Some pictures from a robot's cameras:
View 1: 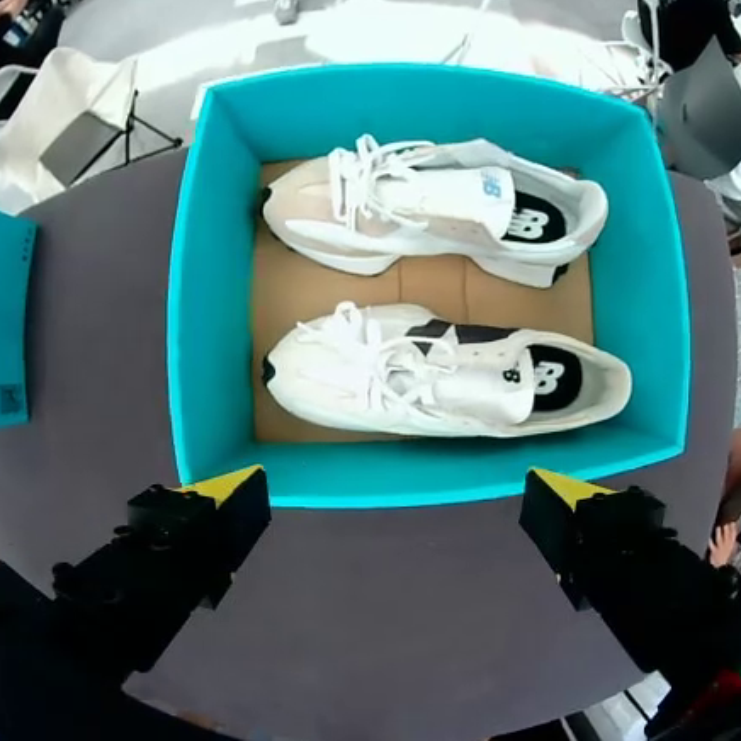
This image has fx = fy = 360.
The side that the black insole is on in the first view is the right.
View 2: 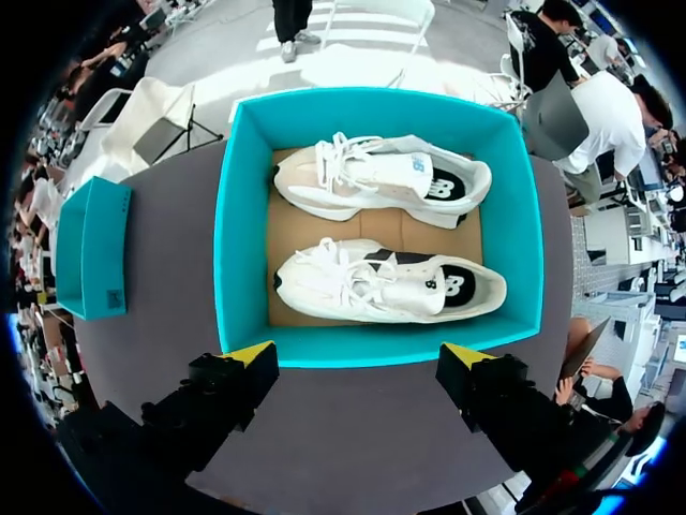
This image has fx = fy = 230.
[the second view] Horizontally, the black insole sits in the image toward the right.
